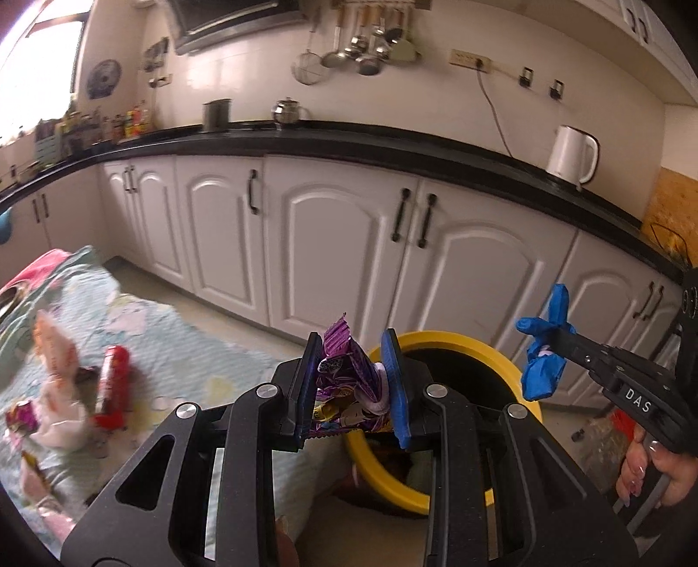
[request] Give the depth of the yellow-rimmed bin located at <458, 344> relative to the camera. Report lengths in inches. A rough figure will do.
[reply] Along the camera's viewing axis, the yellow-rimmed bin located at <458, 344> is 15 inches out.
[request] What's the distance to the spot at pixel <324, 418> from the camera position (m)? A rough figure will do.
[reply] The spot at pixel <324, 418> lies at roughly 0.10 meters from the camera.
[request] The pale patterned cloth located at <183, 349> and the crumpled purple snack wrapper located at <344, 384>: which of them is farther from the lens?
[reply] Of the pair the pale patterned cloth located at <183, 349> and the crumpled purple snack wrapper located at <344, 384>, the one farther out is the pale patterned cloth.
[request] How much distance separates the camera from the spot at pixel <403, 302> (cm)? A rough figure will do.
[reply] The spot at pixel <403, 302> has a depth from the camera of 70 centimeters.
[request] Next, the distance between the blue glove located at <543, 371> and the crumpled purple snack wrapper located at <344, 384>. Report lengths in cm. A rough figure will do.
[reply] As the crow flies, the blue glove located at <543, 371> to the crumpled purple snack wrapper located at <344, 384> is 15 centimeters.
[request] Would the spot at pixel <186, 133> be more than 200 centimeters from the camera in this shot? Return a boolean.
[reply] False
